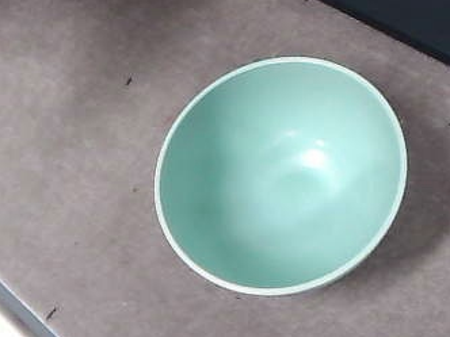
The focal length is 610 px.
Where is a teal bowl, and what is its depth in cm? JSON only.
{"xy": [282, 164], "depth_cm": 33.9}
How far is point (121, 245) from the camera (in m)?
0.368
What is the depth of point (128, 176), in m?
0.380
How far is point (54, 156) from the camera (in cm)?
40.3
